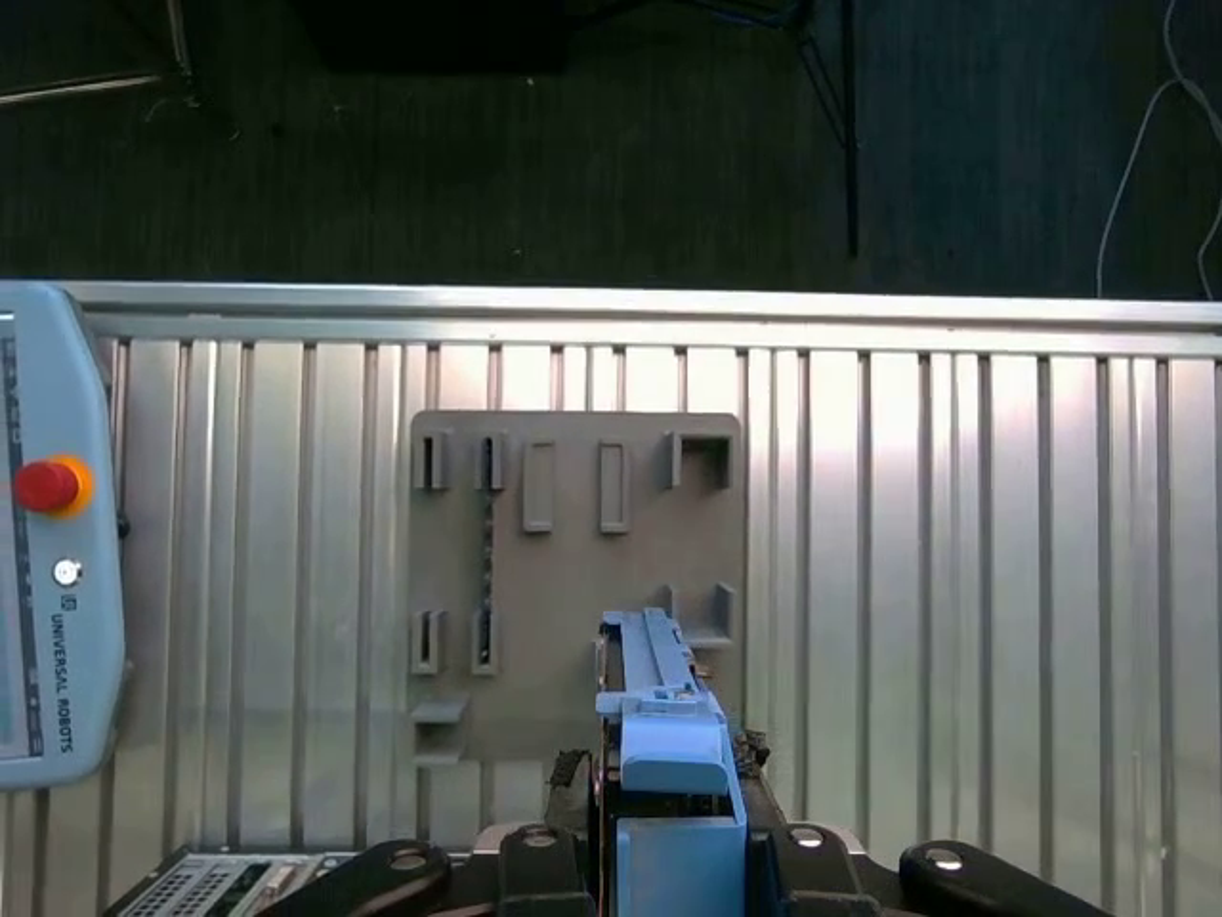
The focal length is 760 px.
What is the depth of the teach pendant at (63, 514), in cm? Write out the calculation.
Actual size ≈ 28.7 cm
Opposite edges: (63, 291), (63, 784)
Size in pixels = 784 - 291 = 493 px
Depth = focal length × actual size / size in pixels = 760 × 28.7 / 493 = 44.2 cm
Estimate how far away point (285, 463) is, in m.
0.478
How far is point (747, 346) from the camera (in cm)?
48.9
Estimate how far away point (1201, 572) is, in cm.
48.8
